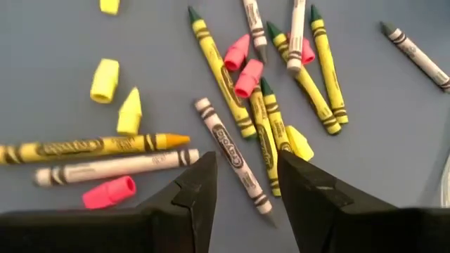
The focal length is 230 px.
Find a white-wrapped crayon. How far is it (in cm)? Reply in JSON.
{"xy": [232, 154], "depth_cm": 13.5}
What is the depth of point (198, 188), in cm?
6.9
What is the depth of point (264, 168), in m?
0.145
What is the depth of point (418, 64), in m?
0.194
